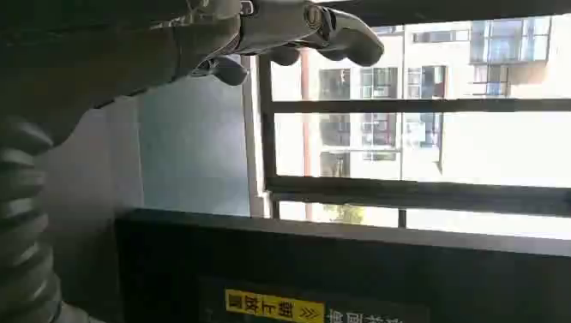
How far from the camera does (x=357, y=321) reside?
0.958 feet

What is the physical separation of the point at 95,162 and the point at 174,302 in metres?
0.147

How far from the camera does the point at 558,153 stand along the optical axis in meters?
2.018

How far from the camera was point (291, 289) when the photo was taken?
0.307 m

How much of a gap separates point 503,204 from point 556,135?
49.2 centimetres

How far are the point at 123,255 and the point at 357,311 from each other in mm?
221

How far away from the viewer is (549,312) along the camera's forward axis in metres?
0.248

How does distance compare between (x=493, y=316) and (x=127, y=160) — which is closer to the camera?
(x=493, y=316)

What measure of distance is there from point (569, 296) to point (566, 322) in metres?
0.018

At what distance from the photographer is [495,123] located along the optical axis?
2.114m

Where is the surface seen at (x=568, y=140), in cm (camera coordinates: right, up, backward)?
(158.4, 12.0, -199.4)

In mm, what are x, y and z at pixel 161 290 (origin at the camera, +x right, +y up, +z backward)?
(-116, -120, -347)

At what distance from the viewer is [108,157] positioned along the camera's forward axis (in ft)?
1.117

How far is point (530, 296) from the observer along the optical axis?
25.0 centimetres

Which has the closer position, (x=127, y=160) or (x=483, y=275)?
(x=483, y=275)

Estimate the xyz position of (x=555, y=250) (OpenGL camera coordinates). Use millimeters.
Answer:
(186, -62, -248)

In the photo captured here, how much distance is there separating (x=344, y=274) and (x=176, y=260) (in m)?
0.153

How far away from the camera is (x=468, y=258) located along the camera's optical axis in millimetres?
259

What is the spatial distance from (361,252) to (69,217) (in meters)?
0.235

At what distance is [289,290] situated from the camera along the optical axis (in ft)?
1.007
